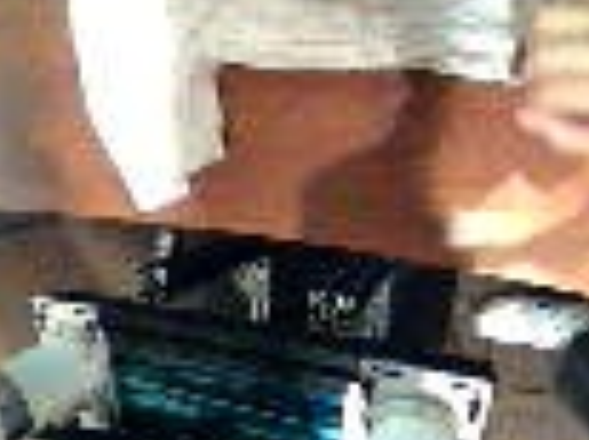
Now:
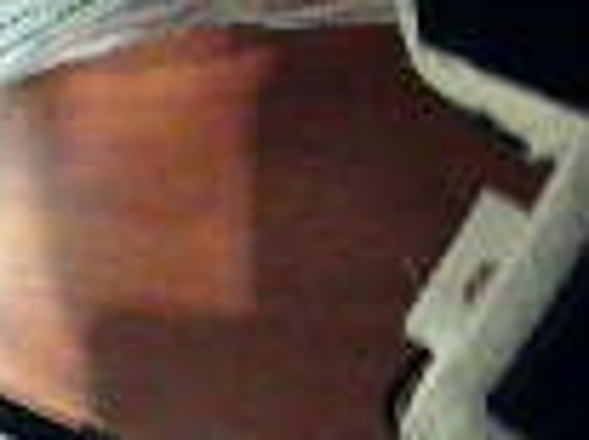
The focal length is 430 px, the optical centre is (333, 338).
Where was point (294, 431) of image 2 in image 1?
[318, 200]
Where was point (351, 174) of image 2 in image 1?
[345, 95]
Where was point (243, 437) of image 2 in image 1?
[293, 209]
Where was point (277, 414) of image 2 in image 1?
[311, 193]
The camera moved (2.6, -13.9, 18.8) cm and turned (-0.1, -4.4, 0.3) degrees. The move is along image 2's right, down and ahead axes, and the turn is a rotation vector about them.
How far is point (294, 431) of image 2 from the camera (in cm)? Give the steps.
In image 1: (318, 200)
Lens distortion: small
Corrected for the turn = (318, 200) rotated by (0.1, 4.4, -0.3) degrees = (350, 199)
Shift in y = 199 - 431 = -232 px
Pixels from centre = 199 - 338 = -139 px
Depth = (focal length * move down - pixels from centre * move ahead) / shift = (430 * (-13.9) - (-139) * 18.8) / (-232) = (-5977 - (-2613.2)) / (-232) = -3363.8 / (-232) = 14.5 cm
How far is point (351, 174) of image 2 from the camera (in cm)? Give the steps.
In image 1: (345, 95)
Lens distortion: too large to triangulate
Estimated depth ~ 10.1 cm
